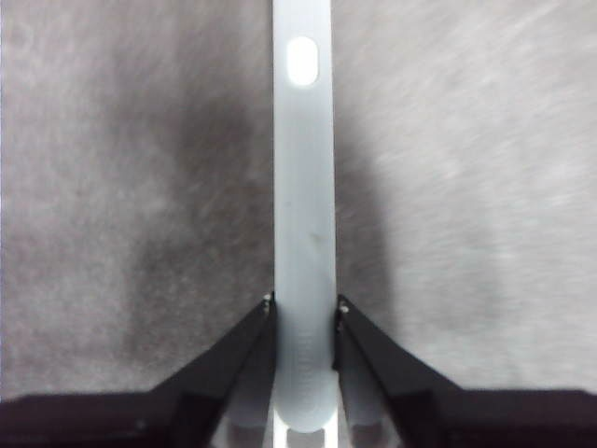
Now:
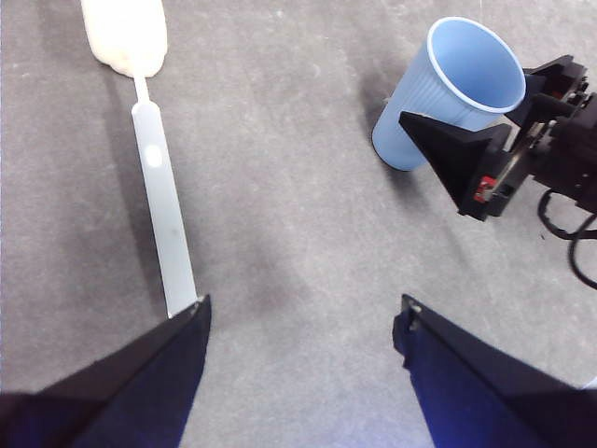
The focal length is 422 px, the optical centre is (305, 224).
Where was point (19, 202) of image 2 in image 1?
[46, 134]
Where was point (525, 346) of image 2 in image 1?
out of view
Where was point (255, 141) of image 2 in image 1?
[467, 75]
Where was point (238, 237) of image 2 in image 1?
[416, 258]
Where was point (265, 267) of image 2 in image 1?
[457, 324]
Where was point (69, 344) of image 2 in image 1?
hidden
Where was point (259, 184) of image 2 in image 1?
[465, 159]
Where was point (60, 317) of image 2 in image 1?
[84, 372]
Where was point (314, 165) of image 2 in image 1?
[566, 136]
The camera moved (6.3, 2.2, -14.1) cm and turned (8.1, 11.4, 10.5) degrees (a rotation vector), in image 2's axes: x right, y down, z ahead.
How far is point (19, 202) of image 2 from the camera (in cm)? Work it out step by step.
Match in image 1: (46, 134)
Lens distortion: small
Corrected for the turn = (46, 134) rotated by (-8.1, -11.4, -10.5) degrees = (-92, 249)
Parallax in x = -92 - 19 = -111 px
Pixels from centre = -92 - 305 = -397 px
Depth = (focal length * move right - pixels from centre * move ahead) / parallax = (422 * 6.3 - (-397) * (-14.1)) / (-111) = (2658.6 - 5597.7) / (-111) = -2939.1 / (-111) = 26.5 cm
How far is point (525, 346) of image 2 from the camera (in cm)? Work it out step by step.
Match in image 1: out of view, so can't triangulate
Depth by eye ~ 35.5 cm
